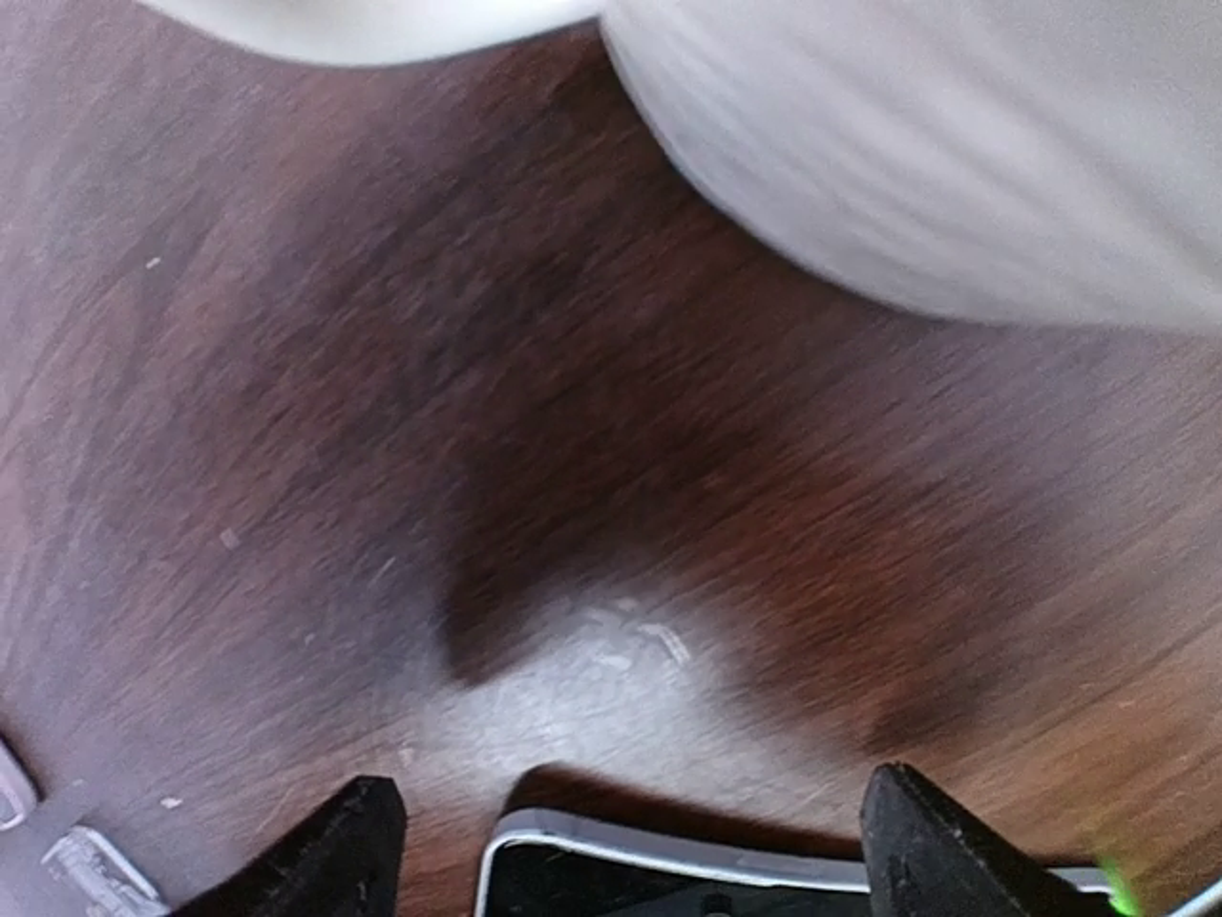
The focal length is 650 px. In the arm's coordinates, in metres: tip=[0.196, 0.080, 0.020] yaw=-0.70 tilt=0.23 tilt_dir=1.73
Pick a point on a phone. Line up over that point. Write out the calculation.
Phone: pixel (554, 860)
Going straight down, the gripper lands at: (645, 744)
Error right in the picture ≈ -0.015 m
Error up in the picture ≈ -0.024 m
Picture right, in the arm's axes = (cos(yaw), sin(yaw)) = (cos(-0.70), sin(-0.70)) = (0.765, -0.644)
Picture up, in the arm's axes = (-sin(yaw), cos(yaw)) = (0.644, 0.765)
Move = error right × picture right + error up × picture up = -0.015 × (0.765, -0.644) + (-0.024) × (0.644, 0.765) = (-0.027, -0.009) m
Target = tip + move = (0.196, 0.080) + (-0.027, -0.009) = (0.169, 0.071) m
Distance to move = √((-0.027)² + (-0.009)²) = 0.028 m
Lined up already (within 0.02 m)? 0.028 ≥ 0.02, so no
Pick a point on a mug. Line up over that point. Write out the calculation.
Mug: pixel (982, 161)
Going straight down, the gripper lands at: (645, 744)
Error right in the picture ≈ 0.047 m
Error up in the picture ≈ 0.095 m
Picture right, in the arm's axes = (cos(yaw), sin(yaw)) = (cos(-0.70), sin(-0.70)) = (0.765, -0.644)
Picture up, in the arm's axes = (-sin(yaw), cos(yaw)) = (0.644, 0.765)
Move = error right × picture right + error up × picture up = 0.047 × (0.765, -0.644) + 0.095 × (0.644, 0.765) = (0.097, 0.042) m
Target = tip + move = (0.196, 0.080) + (0.097, 0.042) = (0.293, 0.122) m
Distance to move = √(0.097² + 0.042²) = 0.106 m
Lined up already (within 0.02 m)? 0.106 ≥ 0.02, so no
